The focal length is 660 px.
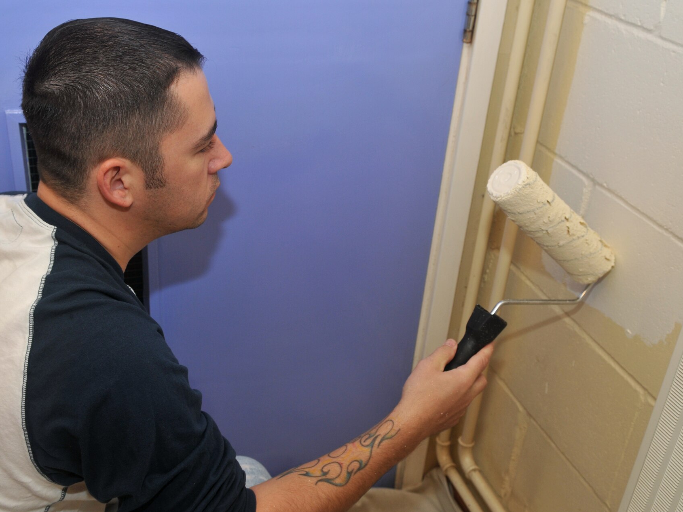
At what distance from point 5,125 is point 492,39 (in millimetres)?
878

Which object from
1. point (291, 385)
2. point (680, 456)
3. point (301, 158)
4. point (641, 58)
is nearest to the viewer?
point (680, 456)

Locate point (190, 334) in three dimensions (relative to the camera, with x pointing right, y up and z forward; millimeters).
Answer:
(-309, -161, 1347)

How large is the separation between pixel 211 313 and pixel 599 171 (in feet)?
2.55

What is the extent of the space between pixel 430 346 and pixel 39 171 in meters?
0.91

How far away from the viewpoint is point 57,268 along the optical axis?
0.86m

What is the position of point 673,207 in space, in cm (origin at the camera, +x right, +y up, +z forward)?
(48, 7, 96)

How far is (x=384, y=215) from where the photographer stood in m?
1.36

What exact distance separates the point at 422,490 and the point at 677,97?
45.3 inches

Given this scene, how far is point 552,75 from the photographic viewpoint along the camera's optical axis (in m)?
1.20

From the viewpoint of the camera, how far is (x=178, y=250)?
49.2 inches

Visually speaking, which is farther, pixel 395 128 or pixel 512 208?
pixel 395 128

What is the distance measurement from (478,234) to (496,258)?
72 millimetres

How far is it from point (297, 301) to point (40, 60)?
0.69 meters

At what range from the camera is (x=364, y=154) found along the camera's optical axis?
1.29 metres

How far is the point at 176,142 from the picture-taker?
37.3 inches

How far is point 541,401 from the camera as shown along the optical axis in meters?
1.33

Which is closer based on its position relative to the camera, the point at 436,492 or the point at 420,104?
the point at 420,104

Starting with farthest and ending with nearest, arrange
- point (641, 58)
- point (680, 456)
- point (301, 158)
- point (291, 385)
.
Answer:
point (291, 385) > point (301, 158) > point (641, 58) > point (680, 456)

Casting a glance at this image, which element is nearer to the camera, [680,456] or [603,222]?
[680,456]

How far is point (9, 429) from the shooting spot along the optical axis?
0.81 m

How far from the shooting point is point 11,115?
1063 mm

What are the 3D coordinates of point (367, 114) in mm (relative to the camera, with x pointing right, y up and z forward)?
(49, 268, 1252)
